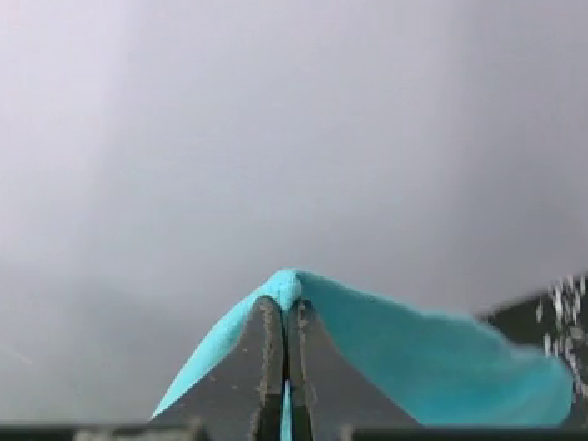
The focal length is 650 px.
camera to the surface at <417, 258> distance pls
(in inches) approx. 30.6 in
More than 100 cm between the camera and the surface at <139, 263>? nope
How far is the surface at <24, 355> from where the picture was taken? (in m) approx. 0.900 m
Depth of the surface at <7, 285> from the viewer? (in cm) approx. 81.3 cm
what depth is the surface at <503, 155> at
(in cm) approx. 68.2 cm
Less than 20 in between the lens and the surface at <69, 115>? nope
